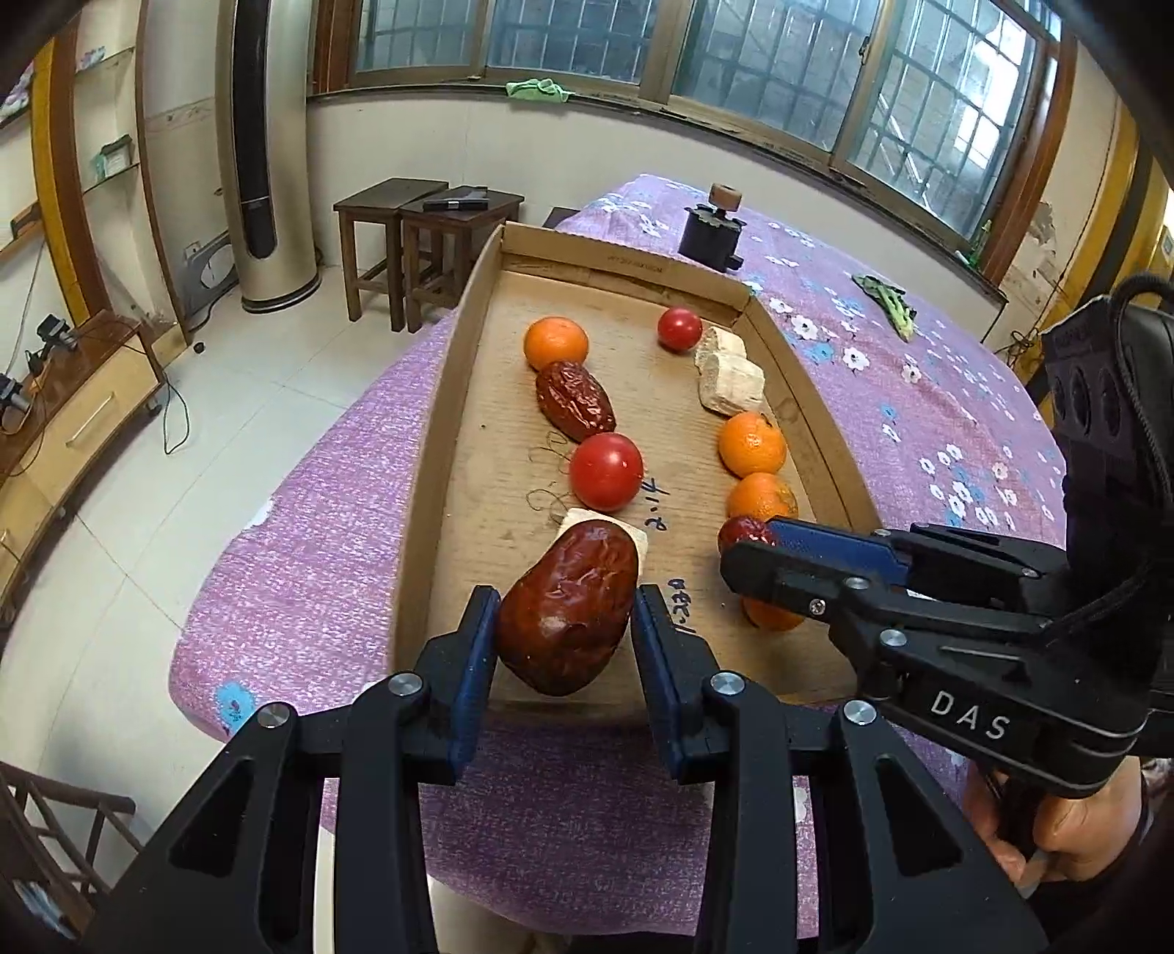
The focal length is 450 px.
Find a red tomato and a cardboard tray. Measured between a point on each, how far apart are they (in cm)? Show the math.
Red tomato: pixel (605, 465), depth ~ 16.8 cm
Cardboard tray: pixel (483, 518), depth ~ 17.4 cm
Difference across the image ~ 5.1 cm
Depth difference = 17.4 - 16.8 = 0.6 cm
Distance = sqrt(difference across the image**2 + depth difference**2) = sqrt(5.1**2 + 0.6**2) = 5.1 cm
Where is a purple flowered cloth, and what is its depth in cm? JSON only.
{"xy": [564, 829], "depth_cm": 11.4}
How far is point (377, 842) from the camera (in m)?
0.042
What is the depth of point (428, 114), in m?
1.159
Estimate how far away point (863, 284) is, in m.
0.539
